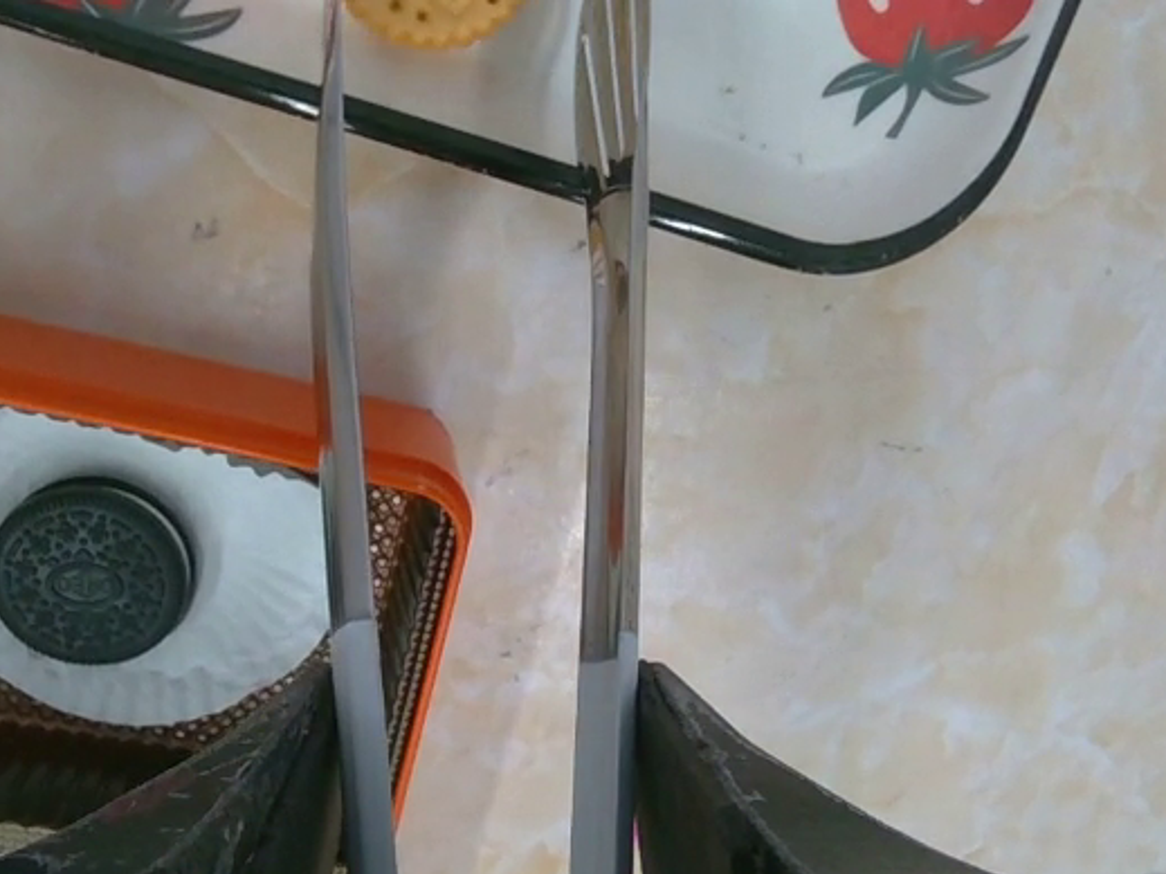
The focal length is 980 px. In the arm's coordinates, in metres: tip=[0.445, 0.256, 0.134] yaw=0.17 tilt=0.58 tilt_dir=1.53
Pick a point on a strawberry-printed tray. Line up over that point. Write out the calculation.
Strawberry-printed tray: pixel (836, 106)
Spot straight below the gripper: (461, 568)
Offset right in the picture ≈ 0.092 m
Offset up in the picture ≈ 0.095 m
Picture right, in the arm's axes = (cos(yaw), sin(yaw)) = (cos(0.17), sin(0.17)) = (0.986, 0.169)
Picture up, in the arm's axes = (-sin(yaw), cos(yaw)) = (-0.169, 0.986)
Move = offset right × picture right + offset up × picture up = 0.092 × (0.986, 0.169) + 0.095 × (-0.169, 0.986) = (0.075, 0.109) m
Goal = tip + move = (0.445, 0.256) + (0.075, 0.109) = (0.520, 0.365) m
Distance to move = √(0.075² + 0.109²) = 0.132 m
Lined up already (within 0.02 m)? 0.132 ≥ 0.02, so no
